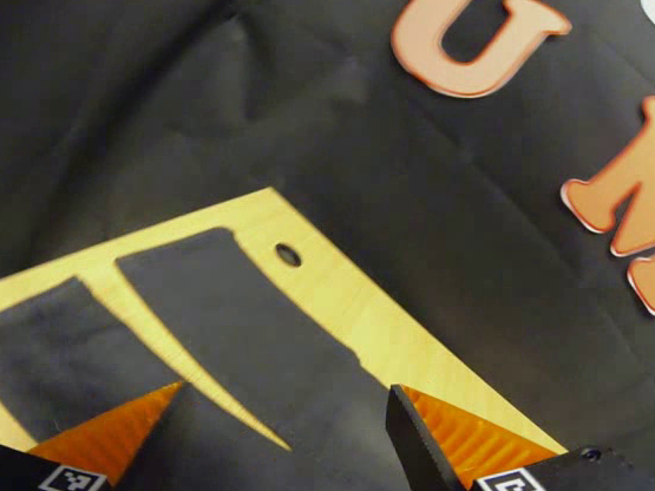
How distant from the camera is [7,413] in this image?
0.610 feet

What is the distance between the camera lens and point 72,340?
278mm

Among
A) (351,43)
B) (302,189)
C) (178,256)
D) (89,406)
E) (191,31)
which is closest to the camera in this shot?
(89,406)

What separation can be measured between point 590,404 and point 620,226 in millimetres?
471

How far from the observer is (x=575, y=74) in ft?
1.641

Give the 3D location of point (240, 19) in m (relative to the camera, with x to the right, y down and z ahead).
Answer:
(-0.179, -0.558, 0.668)

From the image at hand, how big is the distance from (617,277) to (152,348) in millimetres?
757

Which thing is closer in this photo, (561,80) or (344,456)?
(344,456)

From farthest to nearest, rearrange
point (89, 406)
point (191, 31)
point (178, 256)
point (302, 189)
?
point (302, 189) → point (191, 31) → point (178, 256) → point (89, 406)

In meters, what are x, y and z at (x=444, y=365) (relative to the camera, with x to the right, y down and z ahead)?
(0.243, 0.279, 0.717)

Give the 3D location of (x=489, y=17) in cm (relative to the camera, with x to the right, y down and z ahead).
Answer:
(33.1, -49.8, 56.3)

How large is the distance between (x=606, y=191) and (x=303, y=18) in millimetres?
716

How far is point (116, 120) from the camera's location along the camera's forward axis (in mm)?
659

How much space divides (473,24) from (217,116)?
61.4 centimetres

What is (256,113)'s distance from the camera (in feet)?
2.689

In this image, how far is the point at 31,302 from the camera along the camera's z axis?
0.882ft

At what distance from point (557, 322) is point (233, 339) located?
622 mm

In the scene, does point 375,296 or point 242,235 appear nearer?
point 242,235

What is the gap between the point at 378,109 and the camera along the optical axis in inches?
29.96

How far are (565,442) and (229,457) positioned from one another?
0.880 metres

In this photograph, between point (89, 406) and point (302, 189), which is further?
point (302, 189)

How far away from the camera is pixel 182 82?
0.711 m

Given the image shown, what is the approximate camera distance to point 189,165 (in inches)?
33.52
